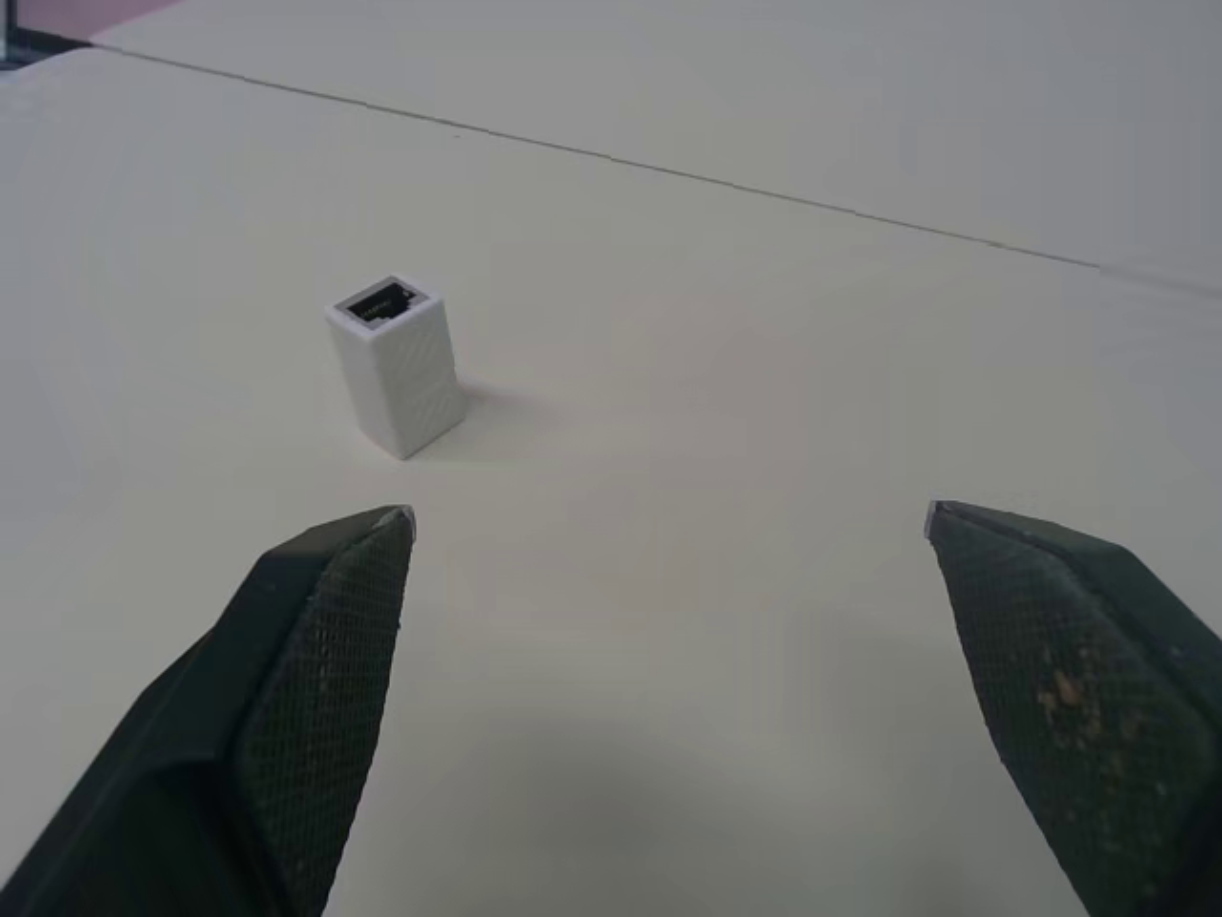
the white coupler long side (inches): 1.7
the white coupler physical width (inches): 1.0
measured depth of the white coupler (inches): 6.8
